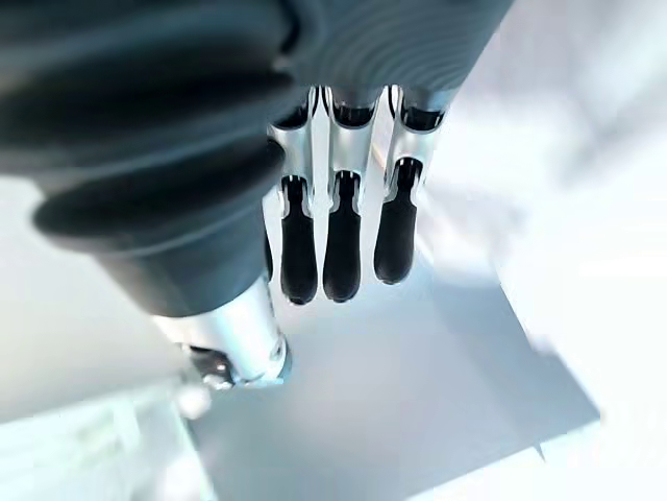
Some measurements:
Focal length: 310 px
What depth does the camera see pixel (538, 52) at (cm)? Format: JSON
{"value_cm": 26.1}
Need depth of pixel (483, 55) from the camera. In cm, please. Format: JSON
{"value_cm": 28.4}
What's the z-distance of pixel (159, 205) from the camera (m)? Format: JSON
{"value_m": 0.070}
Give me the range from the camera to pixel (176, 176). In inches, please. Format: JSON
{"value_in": 2.7}
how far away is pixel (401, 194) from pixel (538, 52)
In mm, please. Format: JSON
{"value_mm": 241}
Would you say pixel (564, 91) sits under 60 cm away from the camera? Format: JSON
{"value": true}
